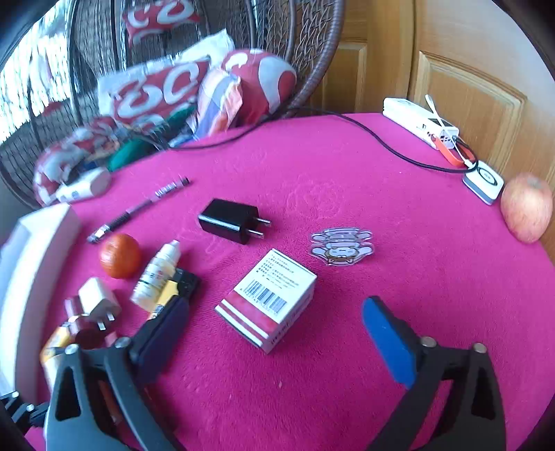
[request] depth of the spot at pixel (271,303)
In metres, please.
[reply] Close to 0.104 metres.
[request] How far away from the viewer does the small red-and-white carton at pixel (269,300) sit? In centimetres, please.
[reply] Approximately 10.6 centimetres.
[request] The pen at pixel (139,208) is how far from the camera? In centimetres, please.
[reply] I'd say 20.8 centimetres.
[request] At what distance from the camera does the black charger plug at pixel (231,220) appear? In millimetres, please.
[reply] It's 161 millimetres away.
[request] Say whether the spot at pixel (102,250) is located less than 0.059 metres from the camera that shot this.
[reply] no
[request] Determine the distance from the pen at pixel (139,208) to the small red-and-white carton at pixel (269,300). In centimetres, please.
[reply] I get 19.4 centimetres.
